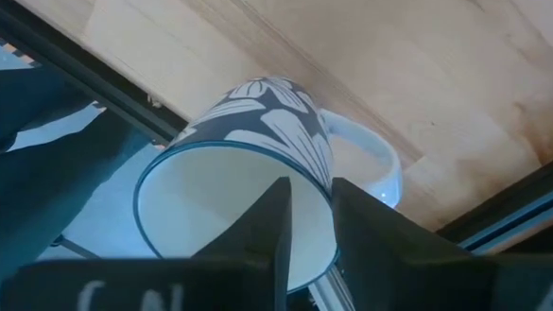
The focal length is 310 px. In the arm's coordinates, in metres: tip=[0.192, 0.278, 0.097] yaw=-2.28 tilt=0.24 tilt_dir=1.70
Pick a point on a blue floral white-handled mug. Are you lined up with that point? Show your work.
Blue floral white-handled mug: at (255, 141)
Spot straight below the gripper: (318, 184)
Error right in the picture ≈ -0.023 m
Error up in the picture ≈ 0.016 m
Picture right, in the arm's axes = (cos(yaw), sin(yaw)) = (cos(-2.28), sin(-2.28)) = (-0.651, -0.759)
Picture up, in the arm's axes = (-sin(yaw), cos(yaw)) = (0.759, -0.651)
Move = error right * picture right + error up * picture up = -0.023 * (-0.651, -0.759) + 0.016 * (0.759, -0.651) = (0.027, 0.007) m
New position = tip + move = (0.192, 0.278) + (0.027, 0.007) = (0.219, 0.285) m
Length of the move = sqrt(0.027^2 + 0.007^2) = 0.028 m
Lined up (within 0.02 m)? 0.028 >= 0.02, so no
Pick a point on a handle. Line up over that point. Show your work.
Handle: at (384, 189)
Spot straight below the gripper: (318, 184)
Error right in the picture ≈ 0.029 m
Error up in the picture ≈ -0.016 m
Picture right, in the arm's axes = (cos(yaw), sin(yaw)) = (cos(-2.28), sin(-2.28)) = (-0.651, -0.759)
Picture up, in the arm's axes = (-sin(yaw), cos(yaw)) = (0.759, -0.651)
Move = error right * picture right + error up * picture up = 0.029 * (-0.651, -0.759) + (-0.016) * (0.759, -0.651) = (-0.031, -0.012) m
New position = tip + move = (0.192, 0.278) + (-0.031, -0.012) = (0.161, 0.266) m
Length of the move = sqrt((-0.031)^2 + (-0.012)^2) = 0.033 m
Already lined up (within 0.02 m)? 0.033 >= 0.02, so no
